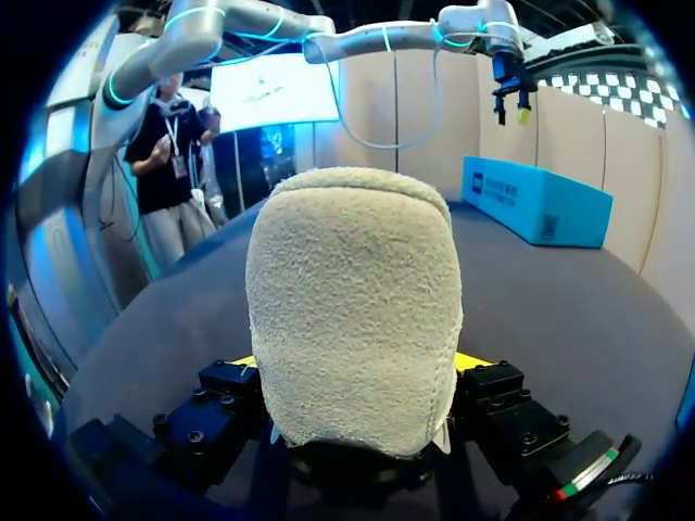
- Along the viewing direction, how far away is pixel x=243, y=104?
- The estimated depth of pixel x=243, y=104 from the camera is 122 cm.
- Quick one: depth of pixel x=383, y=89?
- From the viewpoint of this photo, pixel x=383, y=89 is 143 cm away.
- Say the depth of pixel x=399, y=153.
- The photo places pixel x=399, y=153 at a depth of 168 cm.
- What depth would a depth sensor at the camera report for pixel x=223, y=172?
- The camera sees pixel x=223, y=172 at a depth of 165 cm.
